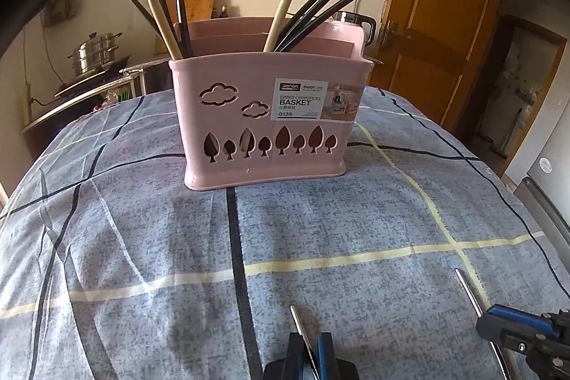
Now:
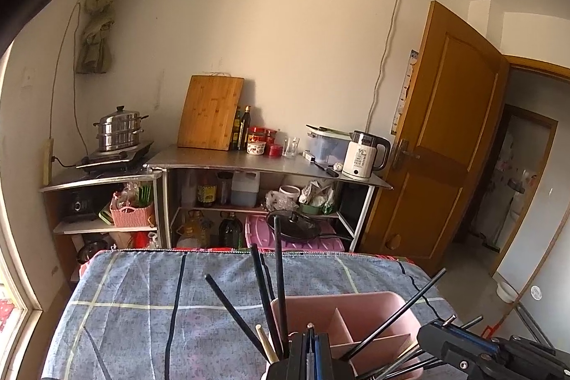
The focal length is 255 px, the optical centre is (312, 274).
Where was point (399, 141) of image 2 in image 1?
[387, 22]
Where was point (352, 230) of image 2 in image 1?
hidden
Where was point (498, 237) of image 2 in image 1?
[505, 146]
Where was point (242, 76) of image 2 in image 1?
out of view
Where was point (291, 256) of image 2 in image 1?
hidden
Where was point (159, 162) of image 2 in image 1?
[135, 65]
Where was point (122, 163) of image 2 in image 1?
[99, 77]
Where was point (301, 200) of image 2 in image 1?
hidden
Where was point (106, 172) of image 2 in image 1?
[84, 90]
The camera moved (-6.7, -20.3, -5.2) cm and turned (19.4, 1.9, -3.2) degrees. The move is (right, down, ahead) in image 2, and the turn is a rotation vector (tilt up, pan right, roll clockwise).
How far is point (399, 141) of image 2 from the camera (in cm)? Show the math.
Same point in image 1: (387, 22)
Lens distortion: too large to triangulate
Depth by eye ≈ 120.3 cm
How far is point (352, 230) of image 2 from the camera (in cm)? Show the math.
Same point in image 1: hidden, so can't triangulate
Depth by eye ≈ 144.9 cm
